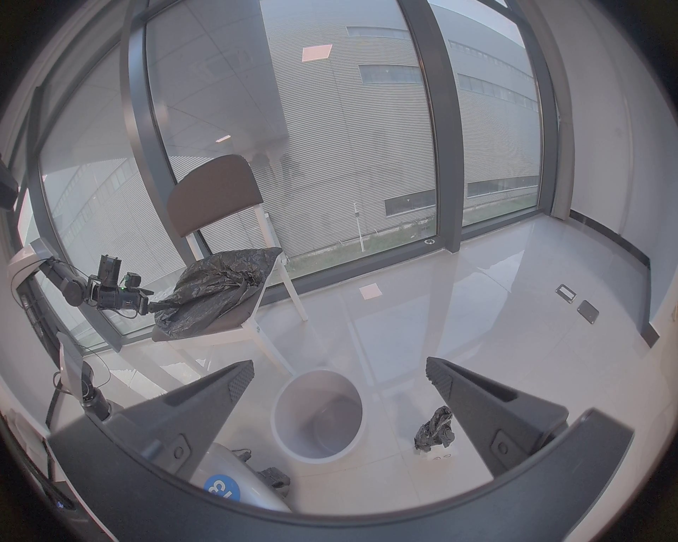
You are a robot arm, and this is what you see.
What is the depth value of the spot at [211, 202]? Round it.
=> 54 centimeters.
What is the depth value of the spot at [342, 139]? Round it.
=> 79 centimeters.
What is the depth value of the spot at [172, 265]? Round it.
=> 79 centimeters.
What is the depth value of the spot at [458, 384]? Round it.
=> 6 centimeters.
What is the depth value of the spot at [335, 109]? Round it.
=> 71 centimeters.
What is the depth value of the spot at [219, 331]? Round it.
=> 38 centimeters.
